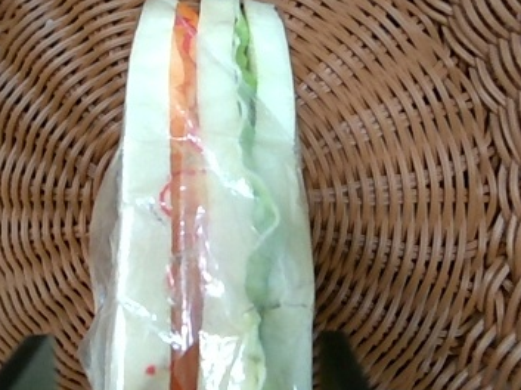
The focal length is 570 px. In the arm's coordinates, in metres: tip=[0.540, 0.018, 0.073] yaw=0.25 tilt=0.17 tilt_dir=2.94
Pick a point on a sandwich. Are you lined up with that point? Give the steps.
Sandwich: pixel (204, 266)
Where the gripper would land: (180, 325)
Gap right in the picture: about 0.011 m
Gap up in the picture: about 0.024 m
Picture right, in the arm's axes = (cos(yaw), sin(yaw)) = (cos(0.25), sin(0.25)) = (0.969, 0.247)
Picture up, in the arm's axes = (-sin(yaw), cos(yaw)) = (-0.247, 0.969)
Move = gap right * picture right + gap up * picture up = 0.011 * (0.969, 0.247) + 0.024 * (-0.247, 0.969) = (0.005, 0.026) m
Goal = tip + move = (0.540, 0.018) + (0.005, 0.026) = (0.545, 0.044) m
Length of the move = sqrt(0.005^2 + 0.026^2) = 0.026 m
Lined up (within 0.02 m)? 0.026 >= 0.02, so no
